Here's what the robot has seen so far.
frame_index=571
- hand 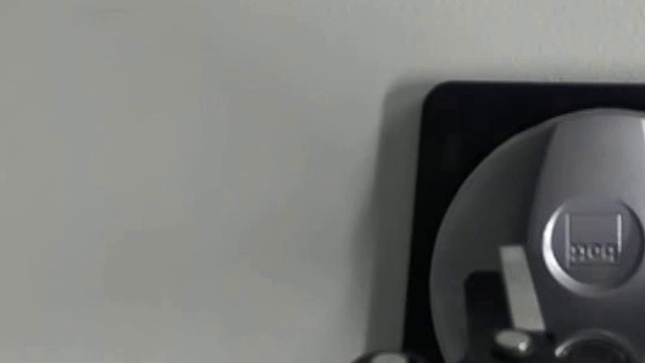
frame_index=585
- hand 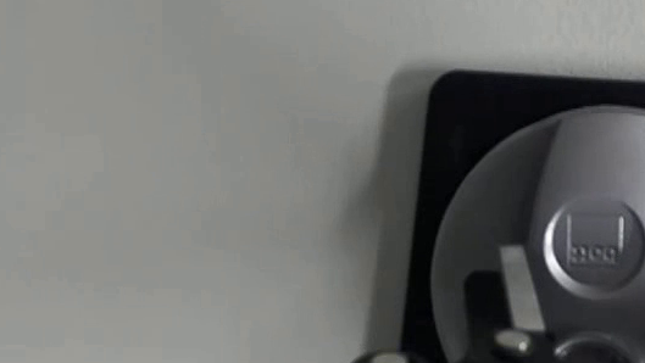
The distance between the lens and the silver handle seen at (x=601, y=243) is 16.4 cm.
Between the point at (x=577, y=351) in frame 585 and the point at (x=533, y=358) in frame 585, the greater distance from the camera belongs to the point at (x=577, y=351) in frame 585.
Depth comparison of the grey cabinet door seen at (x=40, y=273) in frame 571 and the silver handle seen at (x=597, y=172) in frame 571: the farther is the grey cabinet door.
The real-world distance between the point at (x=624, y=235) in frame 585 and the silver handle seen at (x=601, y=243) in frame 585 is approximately 0.5 cm.
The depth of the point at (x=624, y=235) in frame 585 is 16.3 cm.
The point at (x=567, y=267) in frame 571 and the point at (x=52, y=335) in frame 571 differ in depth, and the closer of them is the point at (x=567, y=267) in frame 571.
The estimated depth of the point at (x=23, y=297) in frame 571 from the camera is 29.4 cm.
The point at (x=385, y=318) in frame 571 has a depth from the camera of 23.6 cm.
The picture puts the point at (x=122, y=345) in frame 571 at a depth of 27.4 cm.
